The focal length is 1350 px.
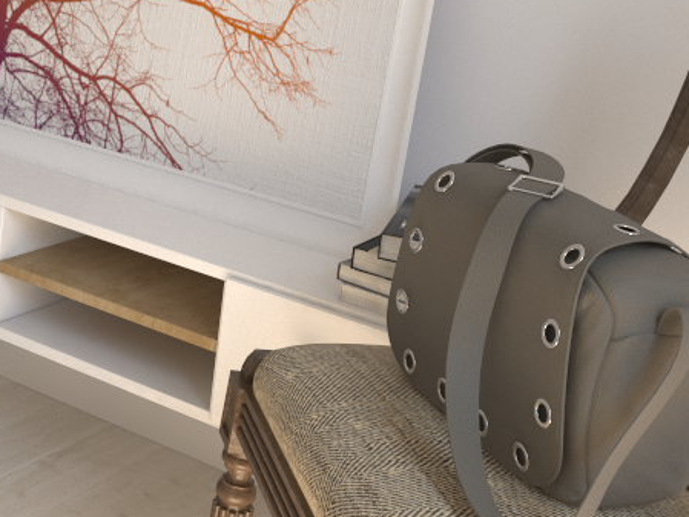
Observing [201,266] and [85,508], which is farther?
[85,508]

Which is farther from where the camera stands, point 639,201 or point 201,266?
point 201,266

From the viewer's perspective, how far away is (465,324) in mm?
1187

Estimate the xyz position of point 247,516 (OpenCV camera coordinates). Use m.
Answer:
(-0.11, 0.27, 1.51)

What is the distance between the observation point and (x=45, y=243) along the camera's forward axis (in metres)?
2.01

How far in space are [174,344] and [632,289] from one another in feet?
3.31

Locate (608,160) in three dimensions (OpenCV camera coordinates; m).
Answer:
(0.34, -0.13, 1.81)

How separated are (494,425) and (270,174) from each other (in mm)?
760

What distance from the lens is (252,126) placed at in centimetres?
190

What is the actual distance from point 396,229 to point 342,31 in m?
0.34

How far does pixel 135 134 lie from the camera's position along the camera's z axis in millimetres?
1995

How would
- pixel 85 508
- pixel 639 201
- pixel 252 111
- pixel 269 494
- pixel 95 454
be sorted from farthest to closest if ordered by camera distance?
pixel 95 454 → pixel 85 508 → pixel 252 111 → pixel 639 201 → pixel 269 494

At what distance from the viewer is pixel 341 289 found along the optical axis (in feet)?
5.52

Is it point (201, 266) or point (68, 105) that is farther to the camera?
point (68, 105)

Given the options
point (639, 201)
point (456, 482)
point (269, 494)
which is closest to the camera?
point (456, 482)

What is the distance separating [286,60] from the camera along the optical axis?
73.5 inches

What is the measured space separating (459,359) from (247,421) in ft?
1.06

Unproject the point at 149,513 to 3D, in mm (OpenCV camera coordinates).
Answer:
(-286, 366, 2048)

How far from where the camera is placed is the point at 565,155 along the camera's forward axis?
1838 millimetres

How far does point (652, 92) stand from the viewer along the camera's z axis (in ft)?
5.79

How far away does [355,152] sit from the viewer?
183 cm

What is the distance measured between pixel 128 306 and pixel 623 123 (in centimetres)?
69

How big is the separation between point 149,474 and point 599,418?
1.17 m
